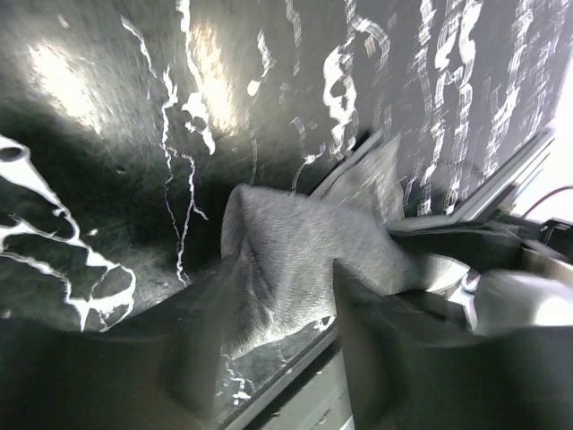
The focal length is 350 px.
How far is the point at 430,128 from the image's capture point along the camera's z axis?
0.295 m

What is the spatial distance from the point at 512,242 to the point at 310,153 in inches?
4.55

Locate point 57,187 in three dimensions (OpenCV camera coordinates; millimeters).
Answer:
(-79, -11, 119)

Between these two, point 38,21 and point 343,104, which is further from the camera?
point 343,104

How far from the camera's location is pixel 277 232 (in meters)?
0.161

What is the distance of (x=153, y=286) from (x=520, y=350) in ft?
0.496

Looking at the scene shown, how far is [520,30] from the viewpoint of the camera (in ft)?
1.193

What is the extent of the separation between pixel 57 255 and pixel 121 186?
0.110 feet

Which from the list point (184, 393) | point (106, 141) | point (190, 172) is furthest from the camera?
point (190, 172)

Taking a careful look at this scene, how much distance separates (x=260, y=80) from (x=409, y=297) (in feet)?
0.537

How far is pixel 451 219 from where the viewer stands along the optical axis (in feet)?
1.305

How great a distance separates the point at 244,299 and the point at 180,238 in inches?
1.62

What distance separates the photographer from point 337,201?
22.7 cm

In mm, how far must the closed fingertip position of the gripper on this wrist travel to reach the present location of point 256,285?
16

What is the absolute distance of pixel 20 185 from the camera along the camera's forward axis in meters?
0.112

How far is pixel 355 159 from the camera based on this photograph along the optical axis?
0.235m

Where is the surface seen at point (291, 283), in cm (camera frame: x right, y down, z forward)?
(0.2, 3.0, 15.8)

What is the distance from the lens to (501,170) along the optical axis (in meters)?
0.484

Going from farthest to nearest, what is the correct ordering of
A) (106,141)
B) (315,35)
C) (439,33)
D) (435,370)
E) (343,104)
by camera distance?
(439,33) → (343,104) → (315,35) → (106,141) → (435,370)

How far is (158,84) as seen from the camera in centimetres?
13.1

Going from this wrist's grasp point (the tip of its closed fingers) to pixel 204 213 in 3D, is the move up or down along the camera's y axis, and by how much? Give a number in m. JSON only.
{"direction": "up", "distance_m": 0.021}

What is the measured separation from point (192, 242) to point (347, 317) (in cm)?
8.8

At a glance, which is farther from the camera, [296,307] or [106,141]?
[296,307]

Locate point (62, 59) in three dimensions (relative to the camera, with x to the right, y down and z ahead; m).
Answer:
(-0.071, -0.050, 0.109)

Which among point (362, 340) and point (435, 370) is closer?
point (435, 370)

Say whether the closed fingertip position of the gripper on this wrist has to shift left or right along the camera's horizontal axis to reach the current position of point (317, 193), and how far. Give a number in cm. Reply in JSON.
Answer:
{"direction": "right", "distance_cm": 2.0}

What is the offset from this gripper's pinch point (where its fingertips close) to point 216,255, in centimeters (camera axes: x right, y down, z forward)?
(-3.5, 0.0, 3.0)
